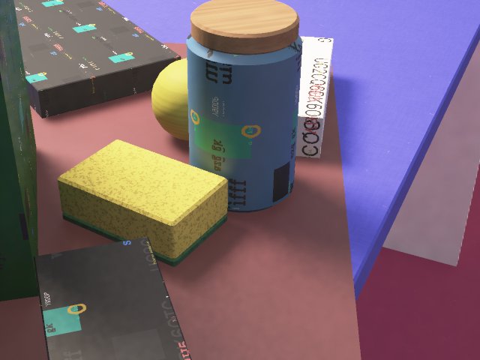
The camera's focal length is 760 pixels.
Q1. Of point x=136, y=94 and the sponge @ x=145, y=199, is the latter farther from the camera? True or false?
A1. false

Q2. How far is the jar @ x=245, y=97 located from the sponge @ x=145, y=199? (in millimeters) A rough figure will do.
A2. 99

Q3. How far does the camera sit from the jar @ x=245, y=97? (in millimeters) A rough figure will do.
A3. 518

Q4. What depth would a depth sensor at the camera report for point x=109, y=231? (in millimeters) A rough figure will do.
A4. 541

